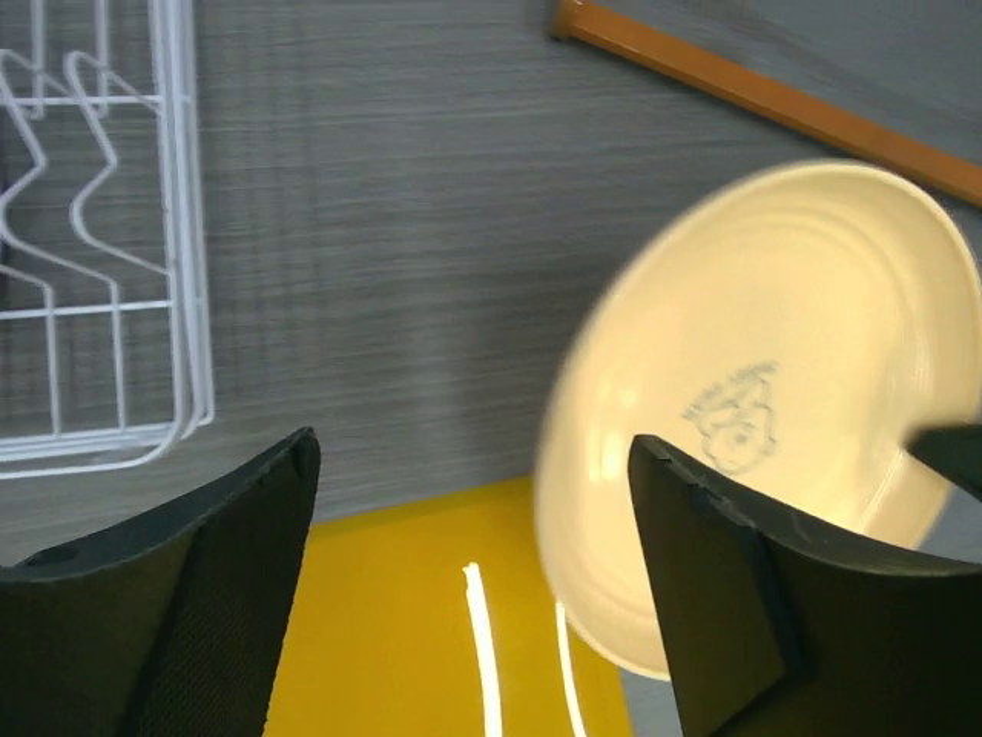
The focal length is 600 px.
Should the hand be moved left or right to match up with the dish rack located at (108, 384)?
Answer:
left
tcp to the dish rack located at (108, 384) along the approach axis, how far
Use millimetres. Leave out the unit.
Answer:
117
